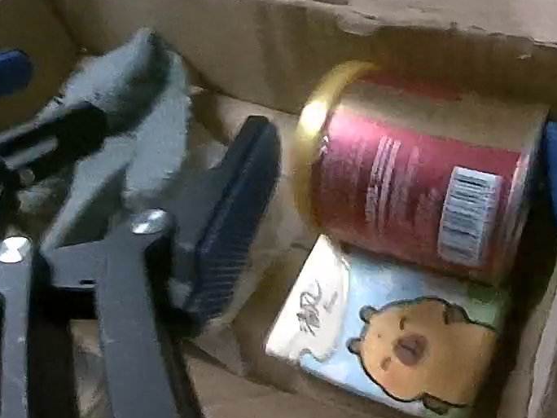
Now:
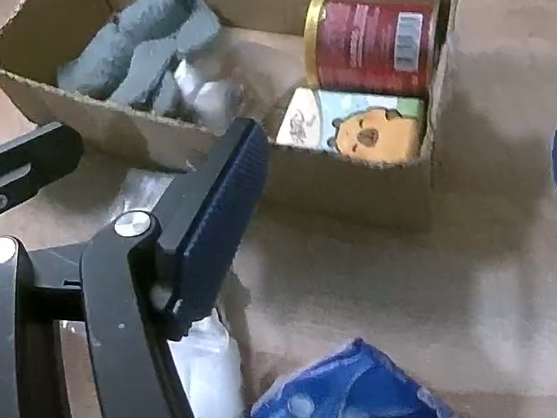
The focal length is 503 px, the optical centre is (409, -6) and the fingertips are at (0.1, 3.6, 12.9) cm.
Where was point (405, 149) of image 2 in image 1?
[463, 381]
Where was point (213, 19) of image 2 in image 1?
[184, 113]
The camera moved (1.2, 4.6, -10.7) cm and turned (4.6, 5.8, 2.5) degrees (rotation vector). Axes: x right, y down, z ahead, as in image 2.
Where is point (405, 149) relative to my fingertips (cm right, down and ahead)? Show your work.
In image 1: (463, 381)
Lens distortion: too large to triangulate
Depth ≈ 21.0 cm
Right of the camera ≈ -0.2 cm
Down from the camera ≈ 6.7 cm
Offset = (right, down, depth) − fingertips = (-0.2, 6.7, 21.0) − (0.1, 3.6, 12.9) = (-0.3, 3.1, 8.1) cm
Would the fingertips close on that exact spot? no
